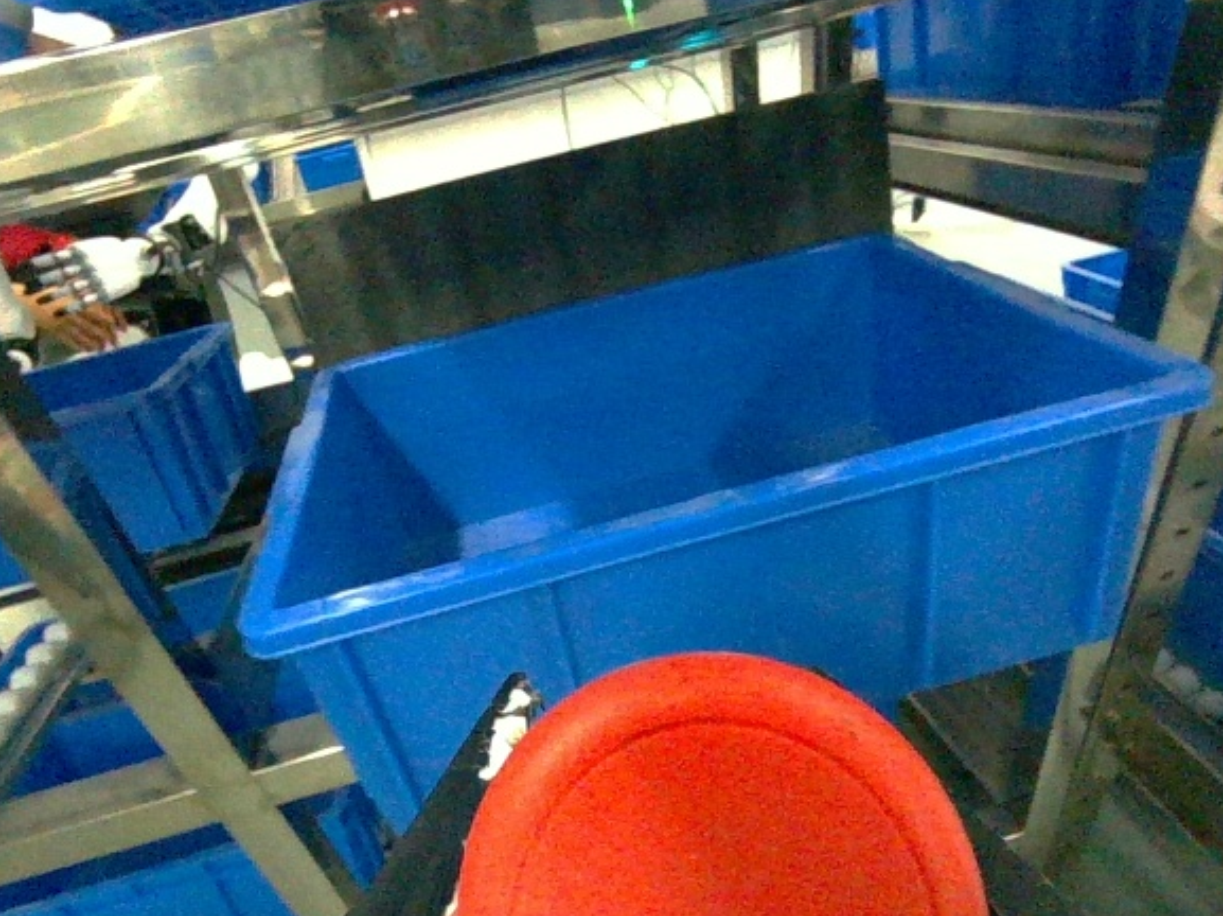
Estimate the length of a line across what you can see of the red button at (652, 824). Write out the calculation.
Real span ~ 3.7 cm
Edges: (473, 824), (963, 824)
Span in the image = 963 - 473 = 490 px
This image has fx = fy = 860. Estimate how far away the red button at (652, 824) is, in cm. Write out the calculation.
Depth = focal length * real span / span in the image = 860 * 3.7 / 490 = 6.5 cm
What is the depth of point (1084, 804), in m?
0.902
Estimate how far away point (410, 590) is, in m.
0.370
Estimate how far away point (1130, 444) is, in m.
0.405
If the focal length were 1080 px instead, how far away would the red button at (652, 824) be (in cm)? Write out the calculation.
Depth = focal length * real span / span in the image = 1080 * 3.7 / 490 = 8.2 cm
